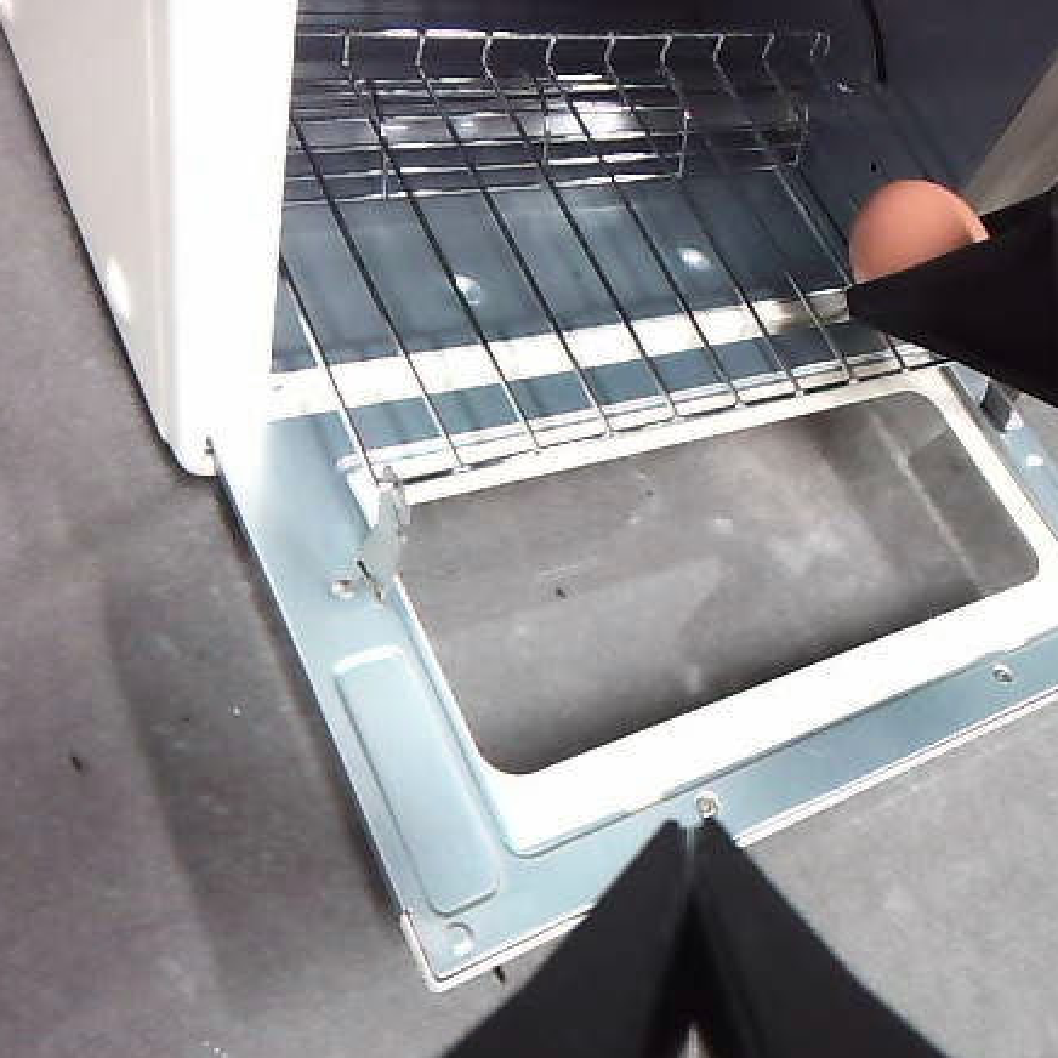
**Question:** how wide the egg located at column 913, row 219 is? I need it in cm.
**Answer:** approx. 4.2 centimeters

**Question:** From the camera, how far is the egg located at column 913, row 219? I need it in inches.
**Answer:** approx. 15.1 inches

